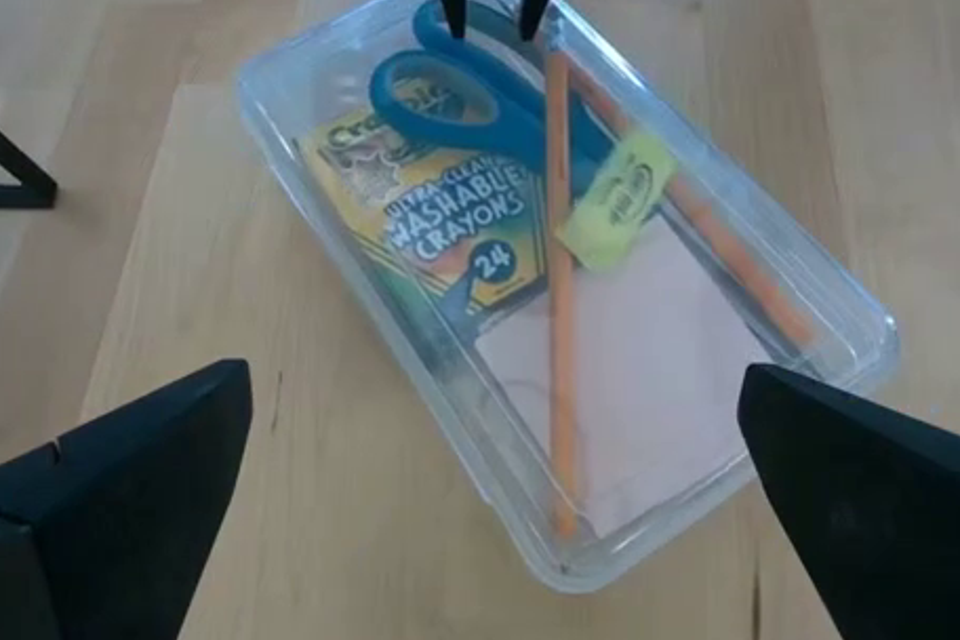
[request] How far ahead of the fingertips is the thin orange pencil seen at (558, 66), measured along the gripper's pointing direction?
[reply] 6.7 inches
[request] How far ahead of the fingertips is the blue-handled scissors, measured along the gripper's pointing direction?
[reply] 6.5 inches
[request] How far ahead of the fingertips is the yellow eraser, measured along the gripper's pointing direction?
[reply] 5.3 inches
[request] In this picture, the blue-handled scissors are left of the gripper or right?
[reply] Right
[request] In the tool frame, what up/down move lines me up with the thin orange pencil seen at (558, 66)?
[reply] Up: 1.8 inches
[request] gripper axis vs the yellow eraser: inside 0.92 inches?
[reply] Nope
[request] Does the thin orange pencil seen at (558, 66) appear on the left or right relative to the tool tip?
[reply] Right
